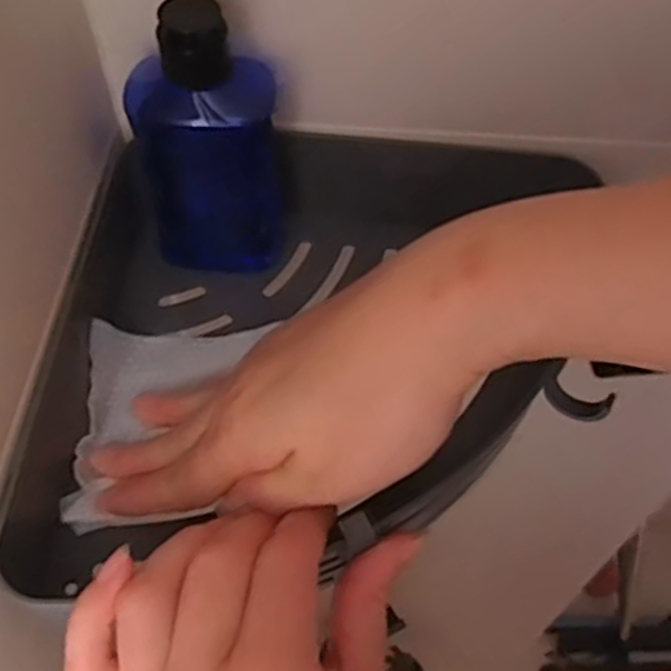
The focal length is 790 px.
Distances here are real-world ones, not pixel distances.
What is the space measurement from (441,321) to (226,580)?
0.10m

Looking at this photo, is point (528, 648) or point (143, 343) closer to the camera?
point (143, 343)

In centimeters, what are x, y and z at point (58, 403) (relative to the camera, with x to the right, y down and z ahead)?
(-11.1, 2.7, 31.4)

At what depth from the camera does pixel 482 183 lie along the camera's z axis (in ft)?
1.30

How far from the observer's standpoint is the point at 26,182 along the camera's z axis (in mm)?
328

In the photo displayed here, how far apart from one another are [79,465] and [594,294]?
0.21 metres

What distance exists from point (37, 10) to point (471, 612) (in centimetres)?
126.1

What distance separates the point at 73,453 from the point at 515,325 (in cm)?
19.2

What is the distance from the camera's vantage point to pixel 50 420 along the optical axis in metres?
0.31

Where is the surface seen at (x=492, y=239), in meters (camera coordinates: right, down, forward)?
(0.043, -0.027, 0.218)

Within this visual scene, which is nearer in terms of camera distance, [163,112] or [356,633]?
[356,633]

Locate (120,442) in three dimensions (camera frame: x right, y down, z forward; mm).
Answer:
(-89, 45, 325)

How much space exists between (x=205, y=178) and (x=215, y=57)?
86 millimetres

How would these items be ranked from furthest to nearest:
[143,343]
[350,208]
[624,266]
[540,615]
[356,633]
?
[540,615], [350,208], [143,343], [356,633], [624,266]

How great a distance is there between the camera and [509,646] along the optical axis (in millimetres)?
1356

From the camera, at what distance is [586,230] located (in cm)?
21.2

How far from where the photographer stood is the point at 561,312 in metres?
0.21

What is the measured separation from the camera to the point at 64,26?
1.101 feet

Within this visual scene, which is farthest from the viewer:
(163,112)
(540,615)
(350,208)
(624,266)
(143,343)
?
(540,615)

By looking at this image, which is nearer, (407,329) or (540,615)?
(407,329)

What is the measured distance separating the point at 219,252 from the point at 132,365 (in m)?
0.07

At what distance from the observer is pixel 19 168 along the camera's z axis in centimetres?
32.6

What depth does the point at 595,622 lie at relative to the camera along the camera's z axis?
1363 mm
